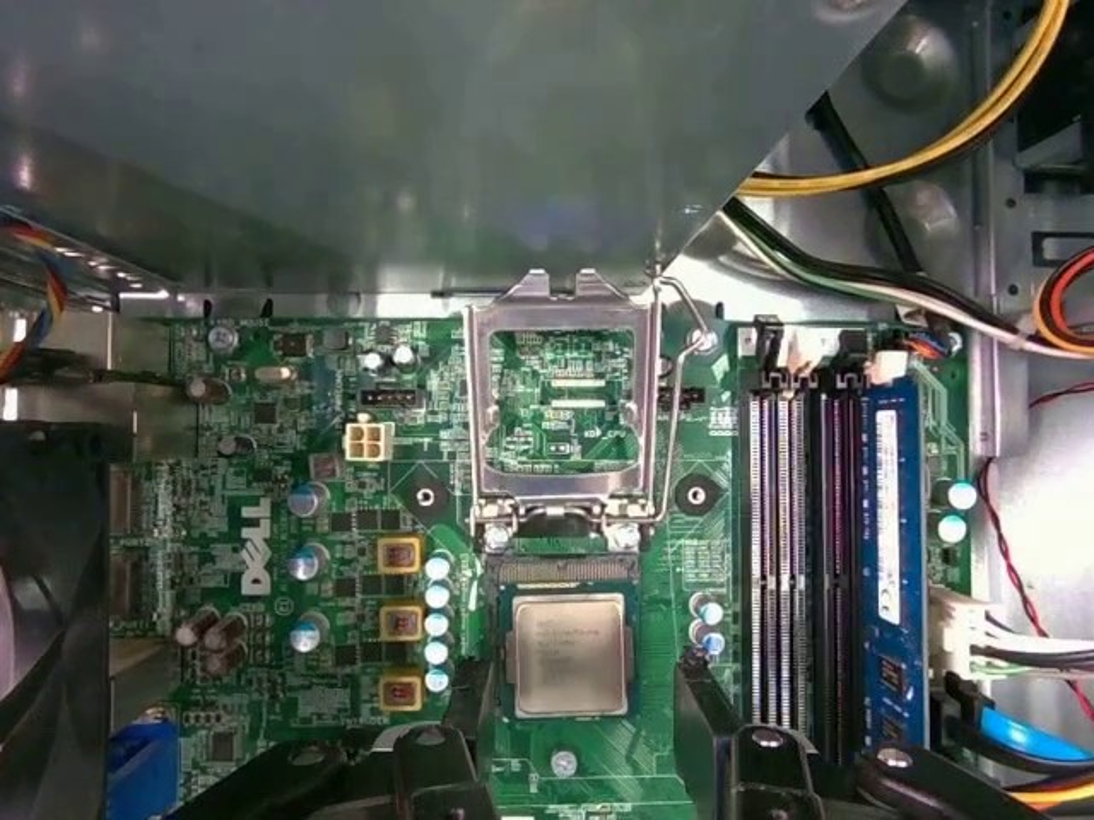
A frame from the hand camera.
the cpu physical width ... 1.3 inches
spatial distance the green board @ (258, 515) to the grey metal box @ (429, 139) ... 5.1 inches
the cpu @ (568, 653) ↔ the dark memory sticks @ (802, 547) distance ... 2.8 inches
